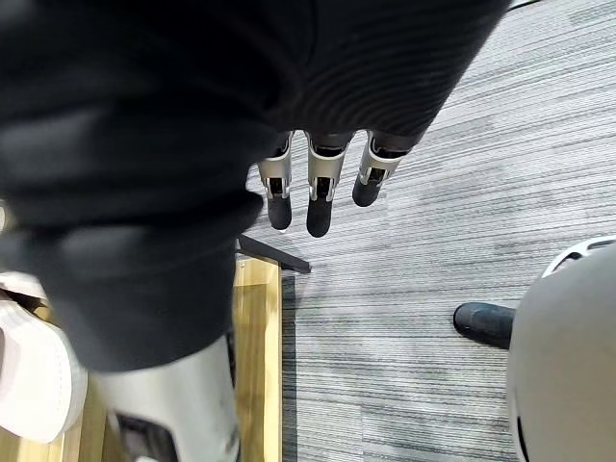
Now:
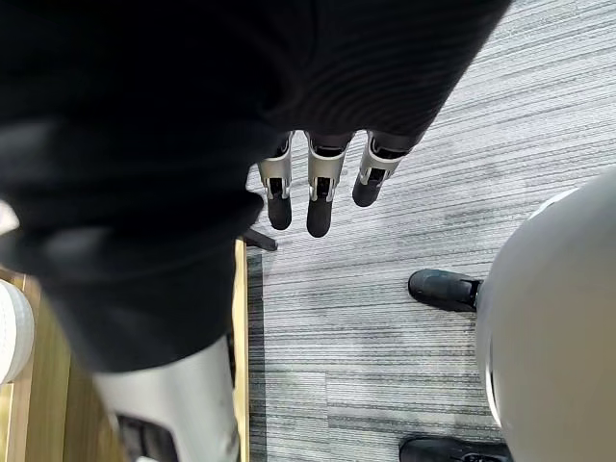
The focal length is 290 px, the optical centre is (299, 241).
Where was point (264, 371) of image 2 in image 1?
[295, 397]
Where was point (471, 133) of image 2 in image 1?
[523, 157]
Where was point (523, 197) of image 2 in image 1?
[583, 229]
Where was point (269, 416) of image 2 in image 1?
[300, 446]
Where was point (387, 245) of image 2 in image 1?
[429, 274]
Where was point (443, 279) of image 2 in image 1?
[493, 314]
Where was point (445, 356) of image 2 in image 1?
[494, 398]
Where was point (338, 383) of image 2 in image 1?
[374, 418]
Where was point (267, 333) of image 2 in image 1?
[298, 358]
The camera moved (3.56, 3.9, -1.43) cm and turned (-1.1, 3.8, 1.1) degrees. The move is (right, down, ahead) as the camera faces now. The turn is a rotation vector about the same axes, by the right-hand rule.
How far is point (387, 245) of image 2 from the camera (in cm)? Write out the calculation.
In image 1: (429, 274)
Lens distortion: small
With the camera's turn undone = (429, 274) rotated by (1.1, -3.8, -1.1) degrees = (407, 265)
Shift in x = 407 − 387 = 20 px
Pixels from centre = 407 − 299 = 108 px
Depth = (focal length × move right − pixels from centre × move ahead) / shift = (290 × 3.56 − 108 × (-1.43)) / 20 = (1032.4 − (-154.44)) / 20 = 1186.84 / 20 = 59.3 cm
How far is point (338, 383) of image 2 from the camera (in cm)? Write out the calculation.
In image 1: (374, 418)
Lens distortion: small
With the camera's turn undone = (374, 418) rotated by (1.1, -3.8, -1.1) degrees = (356, 407)
Shift in y = 407 − 383 = 24 px
Pixels from centre = 407 − 241 = 166 px
Depth = (focal length × move down − pixels from centre × move ahead) / shift = (290 × 3.9 − 166 × (-1.43)) / 24 = (1131 − (-237.38)) / 24 = 1368.38 / 24 = 57.0 cm
